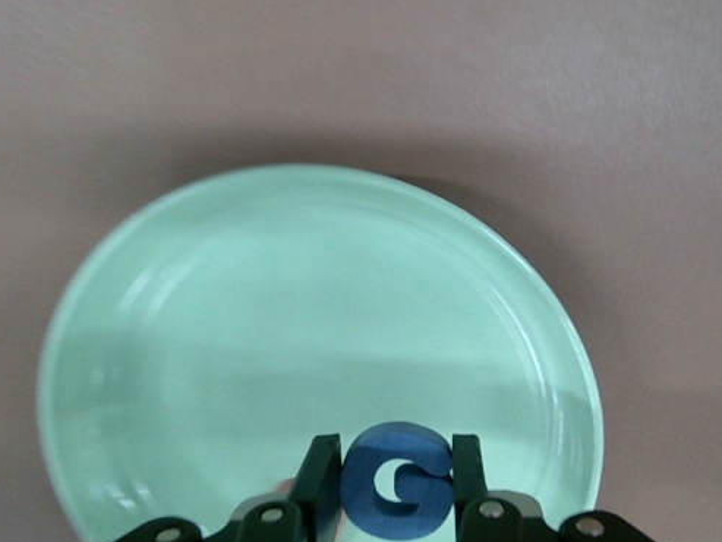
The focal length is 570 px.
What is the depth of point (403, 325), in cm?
20.6
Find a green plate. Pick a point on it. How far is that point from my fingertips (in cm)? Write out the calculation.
Where the fingertips would meet: pixel (395, 465), depth ≈ 16.4 cm
Green plate: pixel (277, 306), depth ≈ 20.7 cm
Ahead = object depth - fingertip depth = 20.7 - 16.4 = 4.3 cm
Right of the fingertips ≈ -4.6 cm
Down from the fingertips ≈ -4.2 cm
Straight-line distance = √(ahead² + right² + down²) = √(4.3² + (-4.6)² + (-4.2)²) = 7.6 cm
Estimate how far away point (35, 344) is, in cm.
22.0
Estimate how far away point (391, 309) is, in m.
0.204
